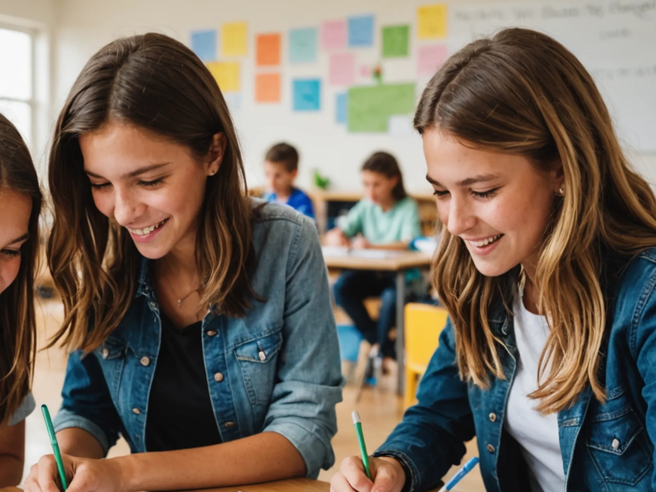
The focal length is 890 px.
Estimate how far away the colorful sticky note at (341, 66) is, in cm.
680.5
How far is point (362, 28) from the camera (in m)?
6.69
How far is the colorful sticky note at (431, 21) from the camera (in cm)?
634.0
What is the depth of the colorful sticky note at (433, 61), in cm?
634.4
